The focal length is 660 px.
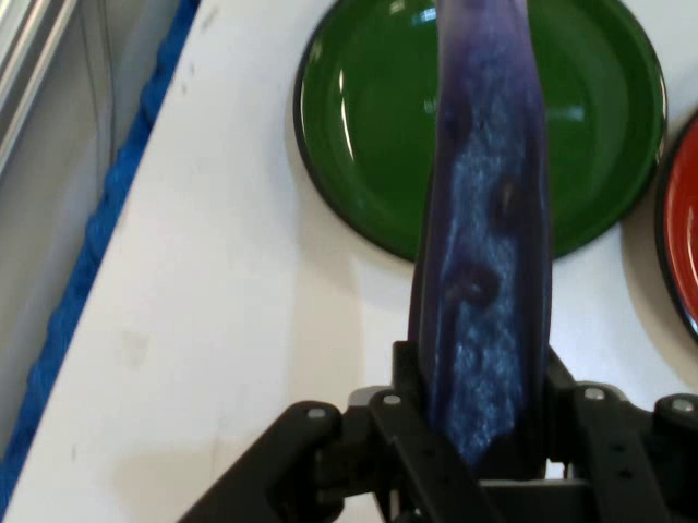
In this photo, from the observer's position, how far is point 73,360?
1.333ft

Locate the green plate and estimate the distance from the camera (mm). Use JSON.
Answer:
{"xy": [371, 132], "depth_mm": 428}

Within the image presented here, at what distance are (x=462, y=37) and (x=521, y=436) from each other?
9.8 centimetres

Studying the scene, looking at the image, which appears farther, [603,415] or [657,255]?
[657,255]

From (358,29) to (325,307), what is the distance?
0.598ft

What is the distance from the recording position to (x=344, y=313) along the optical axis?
0.405m

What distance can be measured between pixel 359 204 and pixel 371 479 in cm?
28.1

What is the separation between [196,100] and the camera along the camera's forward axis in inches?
17.47

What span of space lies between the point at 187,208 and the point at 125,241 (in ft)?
0.143

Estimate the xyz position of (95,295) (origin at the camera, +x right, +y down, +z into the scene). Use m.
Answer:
(-0.159, 0.022, 0.415)

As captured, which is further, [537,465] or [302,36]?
[302,36]

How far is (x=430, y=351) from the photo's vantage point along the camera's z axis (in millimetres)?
154

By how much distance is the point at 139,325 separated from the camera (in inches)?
16.12

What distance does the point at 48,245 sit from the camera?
696 mm

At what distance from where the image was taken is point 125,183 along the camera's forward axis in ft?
2.111

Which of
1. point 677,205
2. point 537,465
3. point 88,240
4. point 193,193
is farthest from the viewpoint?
point 88,240

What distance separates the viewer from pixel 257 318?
16.02 inches

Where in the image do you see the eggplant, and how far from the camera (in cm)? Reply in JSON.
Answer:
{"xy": [489, 229], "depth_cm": 15.6}

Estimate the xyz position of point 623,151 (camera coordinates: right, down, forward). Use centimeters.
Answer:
(16.7, -6.7, 40.6)
